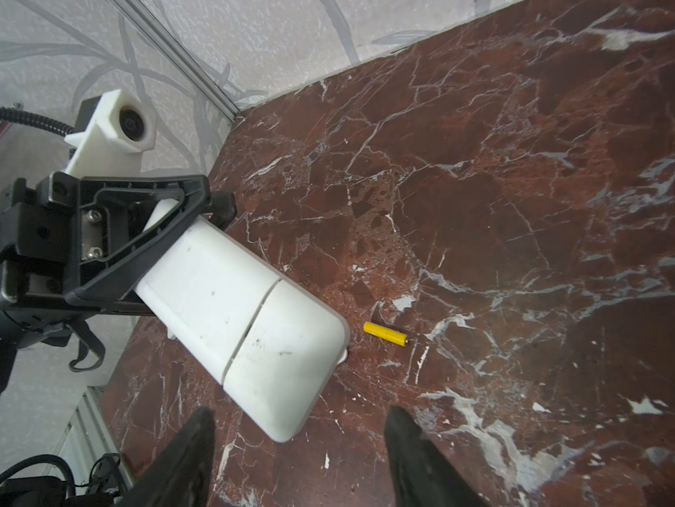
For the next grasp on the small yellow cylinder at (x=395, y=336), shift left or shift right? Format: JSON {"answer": "right"}
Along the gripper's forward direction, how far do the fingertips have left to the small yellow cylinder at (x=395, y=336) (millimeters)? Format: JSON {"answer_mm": 143}
